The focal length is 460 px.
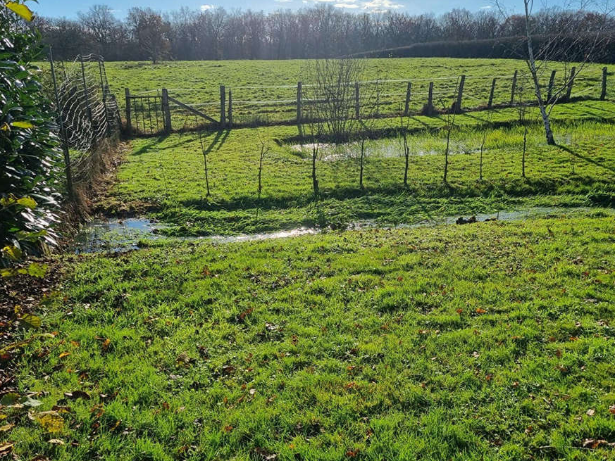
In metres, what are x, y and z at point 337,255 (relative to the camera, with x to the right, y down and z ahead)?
(0.59, 0.49, 8.95)

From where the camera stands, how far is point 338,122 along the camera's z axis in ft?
67.3

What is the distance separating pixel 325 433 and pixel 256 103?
24661 millimetres

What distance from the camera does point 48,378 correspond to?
5231mm

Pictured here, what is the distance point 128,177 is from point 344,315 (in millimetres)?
11068

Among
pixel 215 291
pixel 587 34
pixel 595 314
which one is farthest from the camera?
pixel 587 34

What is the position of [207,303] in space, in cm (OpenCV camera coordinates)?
(-153, 112, 718)

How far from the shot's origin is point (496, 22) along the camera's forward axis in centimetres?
6158

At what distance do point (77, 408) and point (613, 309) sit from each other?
6.64 meters

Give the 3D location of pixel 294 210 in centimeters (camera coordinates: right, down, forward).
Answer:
(-36, -54, 1278)

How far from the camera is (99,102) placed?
2017cm

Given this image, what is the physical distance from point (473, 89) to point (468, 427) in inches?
1213

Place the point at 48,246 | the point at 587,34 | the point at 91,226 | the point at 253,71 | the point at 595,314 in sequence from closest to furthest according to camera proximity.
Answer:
1. the point at 595,314
2. the point at 48,246
3. the point at 91,226
4. the point at 587,34
5. the point at 253,71

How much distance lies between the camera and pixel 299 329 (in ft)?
20.4

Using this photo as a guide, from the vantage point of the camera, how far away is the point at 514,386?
4775 mm

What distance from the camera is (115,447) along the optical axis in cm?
427

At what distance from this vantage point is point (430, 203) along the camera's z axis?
13.1 metres

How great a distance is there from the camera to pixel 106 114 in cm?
1915

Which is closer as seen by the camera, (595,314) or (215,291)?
(595,314)

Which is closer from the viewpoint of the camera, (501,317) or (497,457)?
(497,457)

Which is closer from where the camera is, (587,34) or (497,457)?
(497,457)

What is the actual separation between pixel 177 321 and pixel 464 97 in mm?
26484

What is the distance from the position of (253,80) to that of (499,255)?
3208cm
